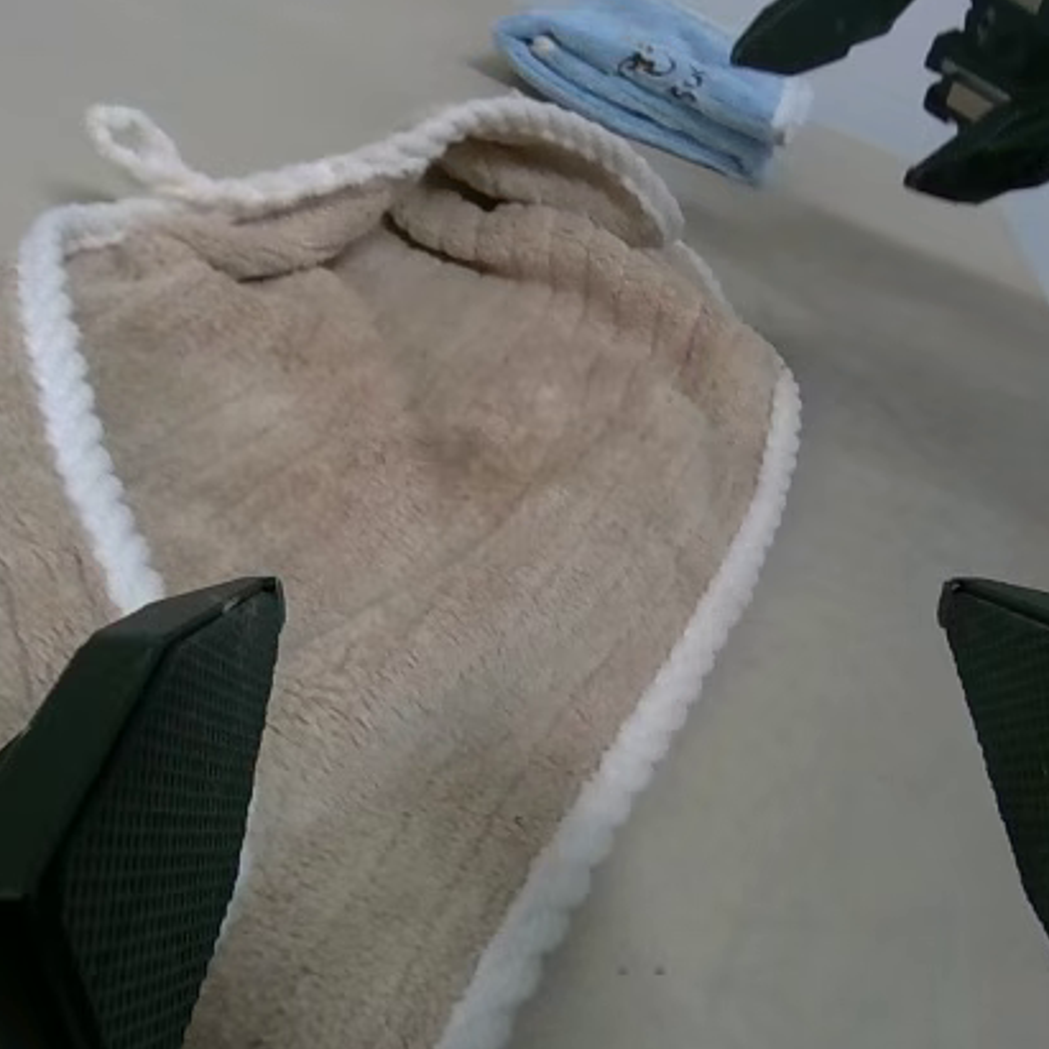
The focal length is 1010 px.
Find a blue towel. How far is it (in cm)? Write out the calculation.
Pixel: (629, 59)
Opposite edges: (530, 10), (785, 138)
Apparent size = sqrt((785 - 530)^2 + (138 - 10)^2) = 285 px
True size ≈ 13.8 cm
Distance = focal length * true size / apparent size = 1010 * 13.8 / 285 = 48.9 cm
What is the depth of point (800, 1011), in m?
0.161
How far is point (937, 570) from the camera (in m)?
0.269
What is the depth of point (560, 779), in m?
0.172
